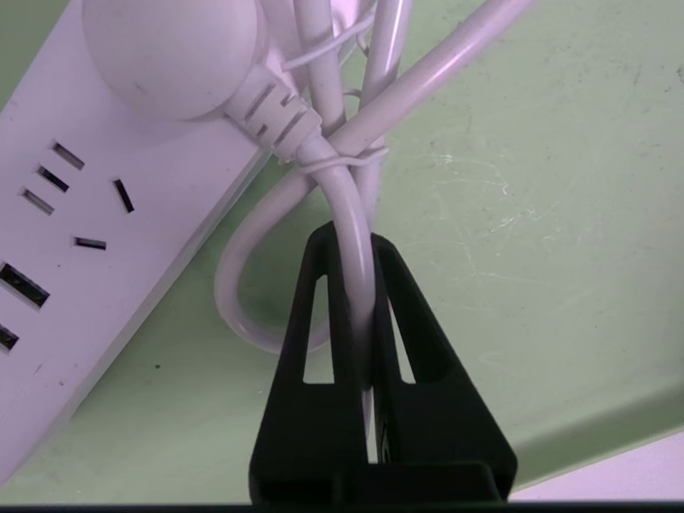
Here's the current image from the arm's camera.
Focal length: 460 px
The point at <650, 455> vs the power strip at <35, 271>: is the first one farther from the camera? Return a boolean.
true
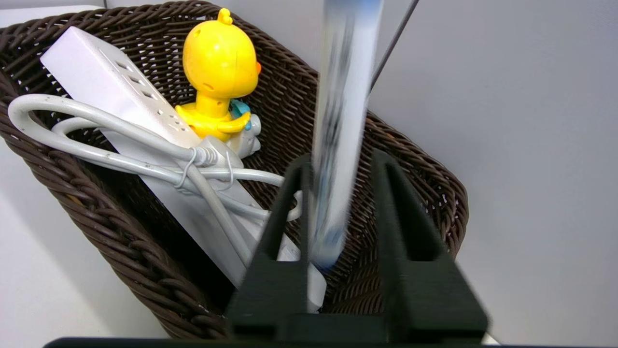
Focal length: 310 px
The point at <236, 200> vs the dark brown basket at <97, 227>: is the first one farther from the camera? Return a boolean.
true
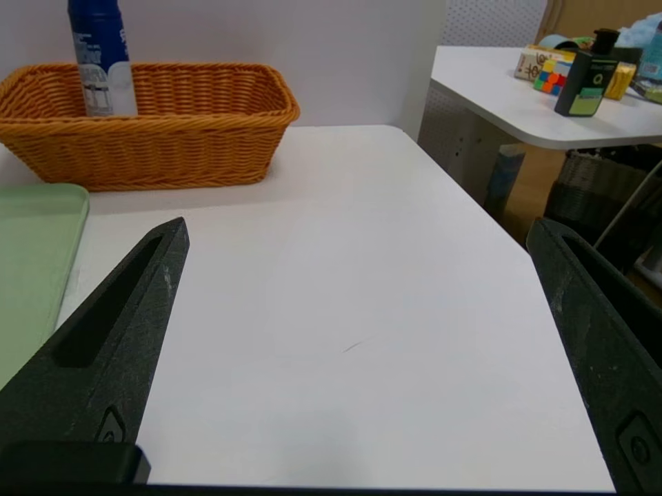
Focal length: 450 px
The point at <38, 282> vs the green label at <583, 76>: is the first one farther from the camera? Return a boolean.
false
